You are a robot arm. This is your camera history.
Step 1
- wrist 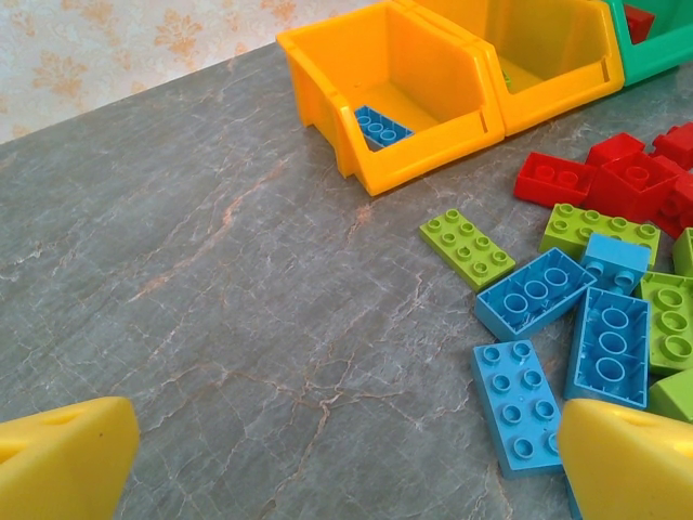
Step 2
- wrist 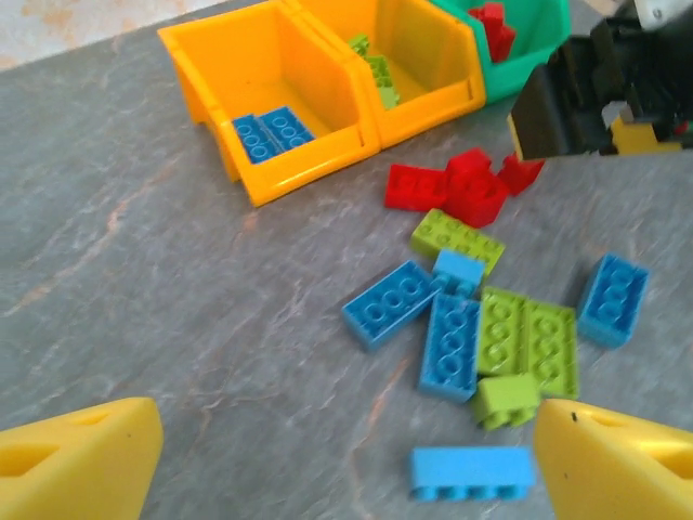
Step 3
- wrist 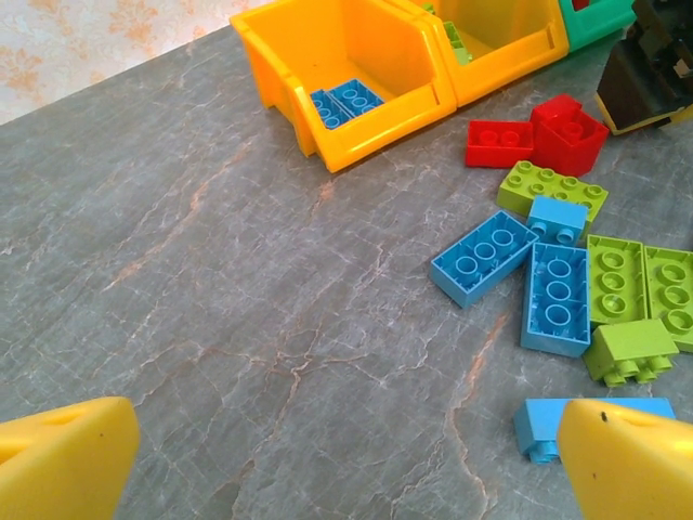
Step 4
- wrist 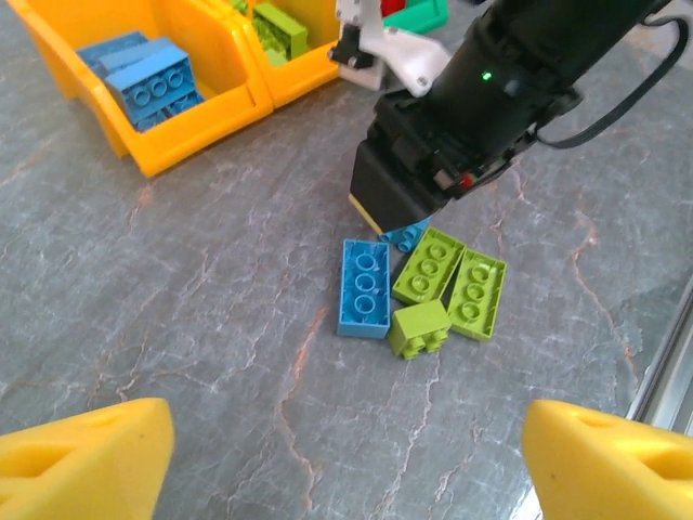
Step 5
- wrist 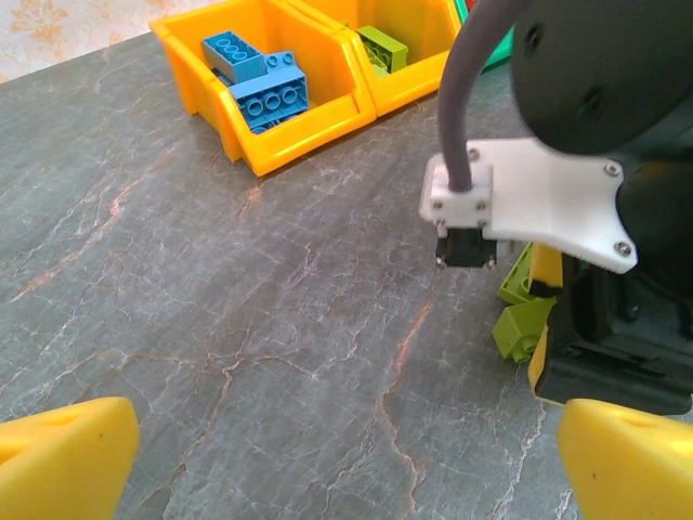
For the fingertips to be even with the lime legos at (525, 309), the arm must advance 14.0 cm.
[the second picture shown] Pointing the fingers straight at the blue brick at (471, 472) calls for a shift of 6.6 cm to the right and 12.6 cm down.
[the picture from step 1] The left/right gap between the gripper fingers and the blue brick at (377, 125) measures 2.5 cm to the right.
